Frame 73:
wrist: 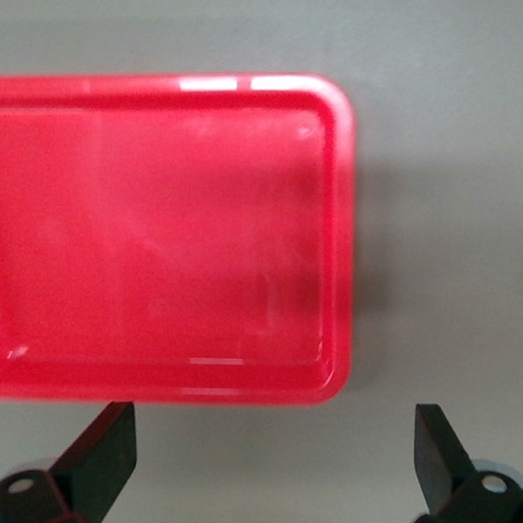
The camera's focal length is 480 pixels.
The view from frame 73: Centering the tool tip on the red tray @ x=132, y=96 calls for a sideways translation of 11.6 centimetres to the left.
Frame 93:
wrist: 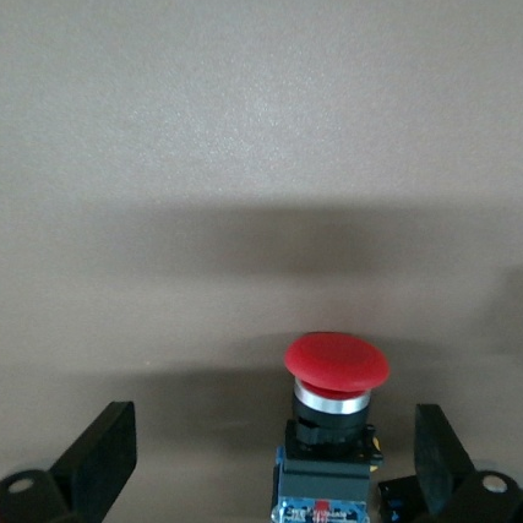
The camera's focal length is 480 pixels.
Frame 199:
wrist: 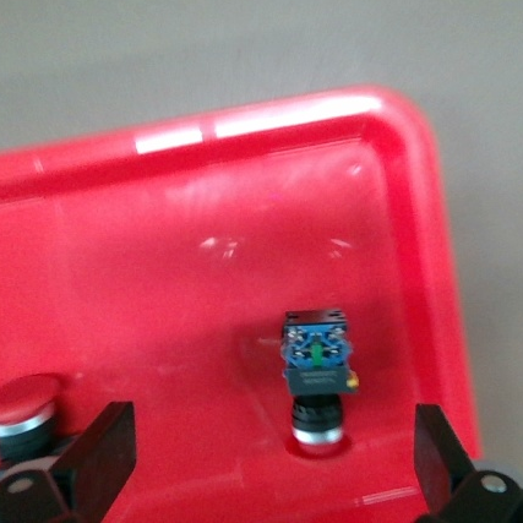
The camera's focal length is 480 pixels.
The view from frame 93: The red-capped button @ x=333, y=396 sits 2.2 centimetres from the gripper's fingertips.
